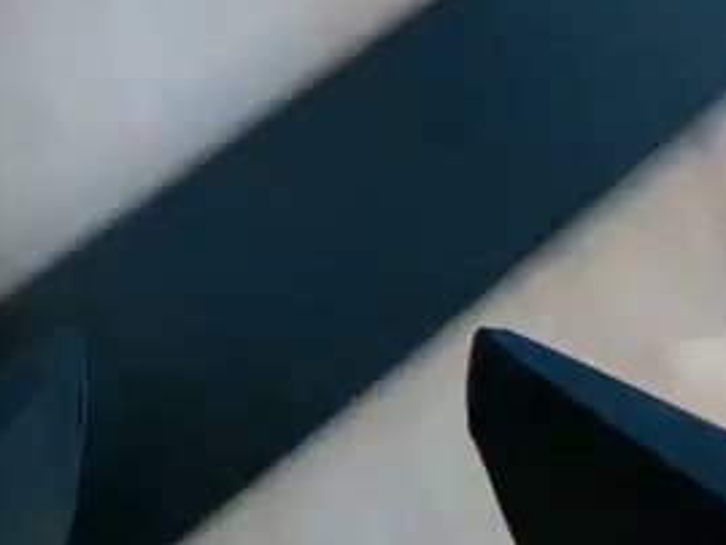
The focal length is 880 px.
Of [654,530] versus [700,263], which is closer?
[654,530]

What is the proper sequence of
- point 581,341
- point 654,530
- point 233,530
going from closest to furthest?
point 654,530, point 233,530, point 581,341

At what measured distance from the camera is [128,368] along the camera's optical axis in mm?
144

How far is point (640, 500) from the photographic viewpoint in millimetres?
78

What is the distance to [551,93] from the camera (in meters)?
0.17

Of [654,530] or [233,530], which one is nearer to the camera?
[654,530]

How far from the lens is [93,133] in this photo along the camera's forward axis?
0.505 ft

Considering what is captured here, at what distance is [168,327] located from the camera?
0.481 feet

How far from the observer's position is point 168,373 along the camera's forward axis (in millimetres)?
145

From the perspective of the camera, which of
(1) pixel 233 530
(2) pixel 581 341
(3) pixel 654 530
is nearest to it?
(3) pixel 654 530

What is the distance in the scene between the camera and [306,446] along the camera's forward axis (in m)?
0.15

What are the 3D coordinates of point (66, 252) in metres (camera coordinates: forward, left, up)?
(0.148, 0.052, 0.003)

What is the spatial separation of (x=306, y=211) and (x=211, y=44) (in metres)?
0.04

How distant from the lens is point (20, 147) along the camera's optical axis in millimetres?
150

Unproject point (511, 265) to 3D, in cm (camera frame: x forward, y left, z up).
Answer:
(16.2, -2.5, 0.1)

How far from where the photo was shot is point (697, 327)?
0.17 meters

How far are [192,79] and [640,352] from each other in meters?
0.10

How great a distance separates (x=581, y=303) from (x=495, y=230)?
0.02m

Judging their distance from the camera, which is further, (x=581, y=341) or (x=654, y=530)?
(x=581, y=341)

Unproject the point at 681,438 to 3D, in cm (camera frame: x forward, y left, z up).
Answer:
(8.3, -2.7, -1.4)

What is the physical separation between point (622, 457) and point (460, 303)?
0.259 ft

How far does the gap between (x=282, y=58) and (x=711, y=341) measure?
0.10 metres

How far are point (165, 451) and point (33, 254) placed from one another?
4.1 centimetres
